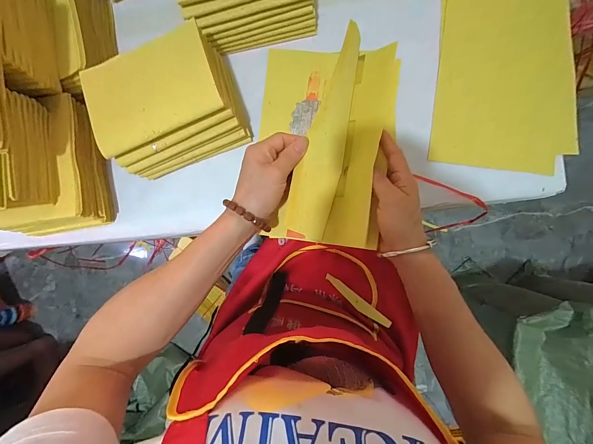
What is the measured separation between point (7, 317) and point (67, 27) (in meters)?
1.534

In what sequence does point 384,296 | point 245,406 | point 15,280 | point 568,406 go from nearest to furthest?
point 245,406
point 384,296
point 568,406
point 15,280

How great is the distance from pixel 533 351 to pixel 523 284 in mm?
674

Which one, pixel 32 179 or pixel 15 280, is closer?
pixel 32 179

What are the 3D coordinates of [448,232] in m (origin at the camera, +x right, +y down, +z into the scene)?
(0.647, 0.045, 1.232)

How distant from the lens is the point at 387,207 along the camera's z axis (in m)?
0.290

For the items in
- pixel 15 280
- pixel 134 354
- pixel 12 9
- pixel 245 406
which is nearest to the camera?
pixel 245 406

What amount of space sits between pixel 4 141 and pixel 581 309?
1.067 m

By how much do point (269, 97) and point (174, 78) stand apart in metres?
0.112

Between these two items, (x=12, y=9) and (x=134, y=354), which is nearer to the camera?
(x=134, y=354)

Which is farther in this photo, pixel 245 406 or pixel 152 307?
pixel 152 307

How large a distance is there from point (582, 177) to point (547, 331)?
1.021 meters

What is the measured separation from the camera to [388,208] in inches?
11.42

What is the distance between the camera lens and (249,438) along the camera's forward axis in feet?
0.543

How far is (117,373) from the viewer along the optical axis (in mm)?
257

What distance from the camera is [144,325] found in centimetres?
27.1

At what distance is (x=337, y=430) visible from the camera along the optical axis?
172 mm

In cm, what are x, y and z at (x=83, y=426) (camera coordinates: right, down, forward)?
(-14.1, 13.5, 19.2)

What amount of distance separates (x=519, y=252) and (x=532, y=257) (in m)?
0.050

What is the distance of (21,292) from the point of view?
54.67 inches

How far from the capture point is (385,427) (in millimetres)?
178

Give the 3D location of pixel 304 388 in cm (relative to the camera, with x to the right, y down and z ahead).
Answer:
(0.6, 11.6, 20.2)

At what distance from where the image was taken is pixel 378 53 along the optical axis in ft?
1.096
